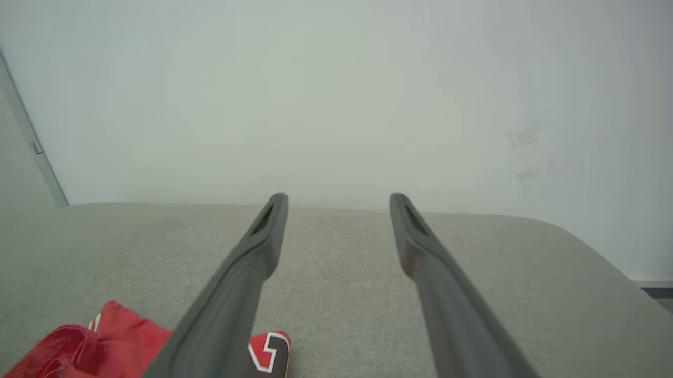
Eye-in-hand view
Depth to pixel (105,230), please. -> 44.4 centimetres.
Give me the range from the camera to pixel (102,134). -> 73.6 centimetres.
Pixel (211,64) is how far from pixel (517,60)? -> 67.4 centimetres.
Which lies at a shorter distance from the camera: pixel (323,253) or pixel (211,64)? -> Pixel (323,253).
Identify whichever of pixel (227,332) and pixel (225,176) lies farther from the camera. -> Pixel (225,176).
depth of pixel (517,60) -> 50.9 centimetres.
